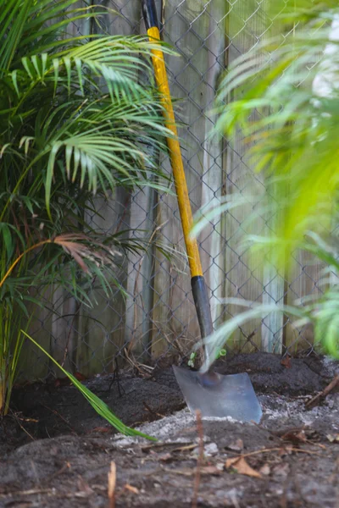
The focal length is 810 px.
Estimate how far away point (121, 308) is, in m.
2.318
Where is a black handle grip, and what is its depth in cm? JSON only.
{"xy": [202, 305], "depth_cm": 210.3}
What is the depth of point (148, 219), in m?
2.341
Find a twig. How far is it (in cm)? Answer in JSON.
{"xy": [276, 450], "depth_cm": 160.8}
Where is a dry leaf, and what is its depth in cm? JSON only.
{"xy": [242, 467], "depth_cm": 150.6}
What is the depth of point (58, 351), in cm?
226.7
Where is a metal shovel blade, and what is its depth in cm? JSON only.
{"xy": [219, 395], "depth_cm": 200.0}
